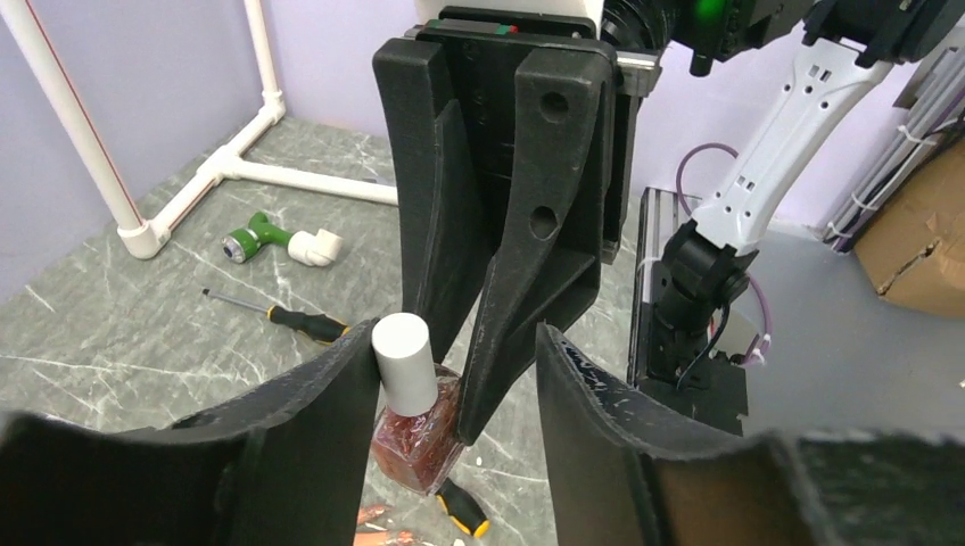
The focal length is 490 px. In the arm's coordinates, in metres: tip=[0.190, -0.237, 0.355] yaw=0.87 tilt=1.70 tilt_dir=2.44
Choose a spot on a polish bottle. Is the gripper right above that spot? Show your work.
Polish bottle: at (417, 448)
Where the gripper would land: (459, 364)
Gap right in the image ~ -0.012 m
Gap up in the image ~ -0.023 m
Image right, in the arm's axes = (cos(yaw), sin(yaw)) = (cos(0.87), sin(0.87)) = (0.645, 0.764)
Image up, in the arm's axes = (-sin(yaw), cos(yaw)) = (-0.764, 0.645)
Move = gap right * image right + gap up * image up = -0.012 * (0.645, 0.764) + (-0.023) * (-0.764, 0.645) = (0.010, -0.024) m
New position = tip + move = (0.190, -0.237) + (0.010, -0.024) = (0.200, -0.261) m
Length of the move = sqrt(0.010**2 + (-0.024)**2) = 0.026 m
Lined up (within 0.02 m)? 0.026 >= 0.02, so no
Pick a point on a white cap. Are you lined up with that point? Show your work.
White cap: at (399, 332)
Where the gripper would land: (459, 364)
Gap right in the image ~ -0.017 m
Gap up in the image ~ -0.011 m, after correcting for the viewing angle (in raw pixels, the point is above the landing spot)
Image right, in the arm's axes = (cos(yaw), sin(yaw)) = (cos(0.87), sin(0.87)) = (0.645, 0.764)
Image up, in the arm's axes = (-sin(yaw), cos(yaw)) = (-0.764, 0.645)
Move = gap right * image right + gap up * image up = -0.017 * (0.645, 0.764) + (-0.011) * (-0.764, 0.645) = (-0.003, -0.020) m
New position = tip + move = (0.190, -0.237) + (-0.003, -0.020) = (0.187, -0.257) m
Length of the move = sqrt((-0.003)**2 + (-0.020)**2) = 0.02022 m
Lined up (within 0.02 m)? 0.02022 >= 0.02, so no
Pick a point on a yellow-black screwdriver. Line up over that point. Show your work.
Yellow-black screwdriver: at (320, 327)
Where the gripper would land: (459, 364)
Gap right in the image ~ -0.154 m
Gap up in the image ~ 0.255 m
Image right, in the arm's axes = (cos(yaw), sin(yaw)) = (cos(0.87), sin(0.87)) = (0.645, 0.764)
Image up, in the arm's axes = (-sin(yaw), cos(yaw)) = (-0.764, 0.645)
Move = gap right * image right + gap up * image up = -0.154 * (0.645, 0.764) + 0.255 * (-0.764, 0.645) = (-0.294, 0.047) m
New position = tip + move = (0.190, -0.237) + (-0.294, 0.047) = (-0.104, -0.190) m
Length of the move = sqrt((-0.294)**2 + 0.047**2) = 0.298 m
Lined up before moving (within 0.02 m)? 0.298 >= 0.02, so no
